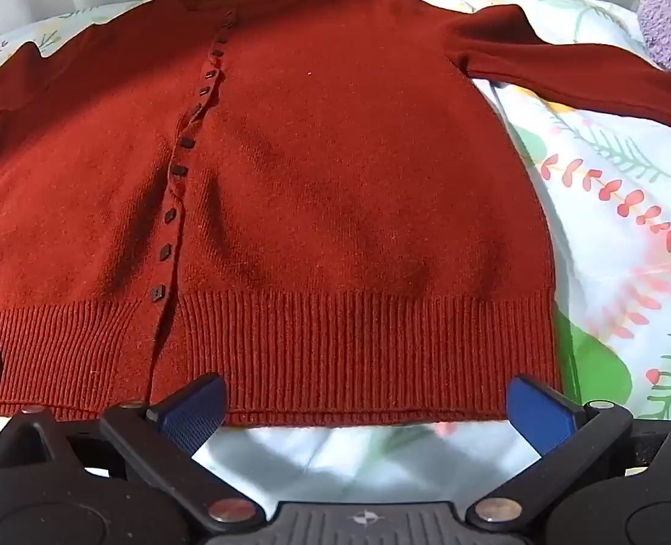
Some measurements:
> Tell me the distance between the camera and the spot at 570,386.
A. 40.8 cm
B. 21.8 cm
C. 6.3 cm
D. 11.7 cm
B
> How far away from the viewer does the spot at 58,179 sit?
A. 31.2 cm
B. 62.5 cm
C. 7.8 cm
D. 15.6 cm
A
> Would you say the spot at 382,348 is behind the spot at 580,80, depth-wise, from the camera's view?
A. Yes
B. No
B
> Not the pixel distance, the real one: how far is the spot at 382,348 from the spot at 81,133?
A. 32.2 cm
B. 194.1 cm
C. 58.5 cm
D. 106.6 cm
A
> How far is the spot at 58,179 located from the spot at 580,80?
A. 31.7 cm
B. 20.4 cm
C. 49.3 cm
C
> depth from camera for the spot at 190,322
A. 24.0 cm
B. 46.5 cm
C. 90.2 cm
A
